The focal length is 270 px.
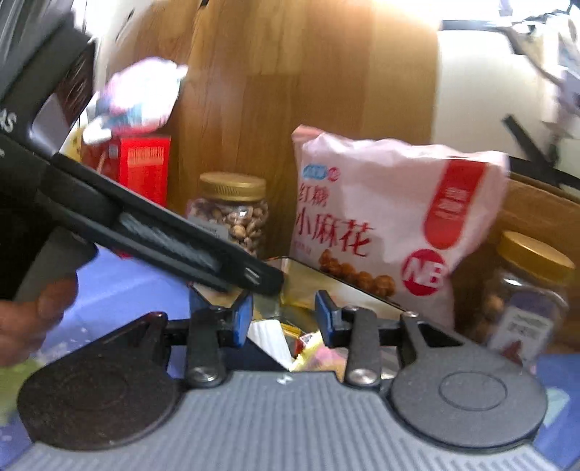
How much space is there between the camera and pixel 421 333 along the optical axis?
0.080 m

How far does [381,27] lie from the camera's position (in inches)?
9.71

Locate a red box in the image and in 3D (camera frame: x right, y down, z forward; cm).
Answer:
(145, 166), at (-22.1, -10.6, 38.7)

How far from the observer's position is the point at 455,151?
22.1 centimetres

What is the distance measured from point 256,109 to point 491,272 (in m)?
0.362

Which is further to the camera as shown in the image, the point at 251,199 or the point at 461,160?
the point at 251,199

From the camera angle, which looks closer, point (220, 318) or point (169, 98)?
point (220, 318)

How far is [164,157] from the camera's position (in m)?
0.415

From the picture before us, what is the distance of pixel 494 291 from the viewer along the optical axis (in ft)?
0.612

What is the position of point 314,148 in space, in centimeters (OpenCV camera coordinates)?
(3.5, -9.3, 28.8)

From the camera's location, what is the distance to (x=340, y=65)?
28.6 centimetres

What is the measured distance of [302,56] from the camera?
0.999 feet

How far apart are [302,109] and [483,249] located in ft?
0.913

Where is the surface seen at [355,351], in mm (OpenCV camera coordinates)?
(20, 32, 66)

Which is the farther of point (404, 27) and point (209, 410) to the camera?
point (404, 27)

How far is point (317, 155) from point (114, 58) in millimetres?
657

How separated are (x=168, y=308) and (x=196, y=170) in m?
0.244

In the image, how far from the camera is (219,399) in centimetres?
4.7
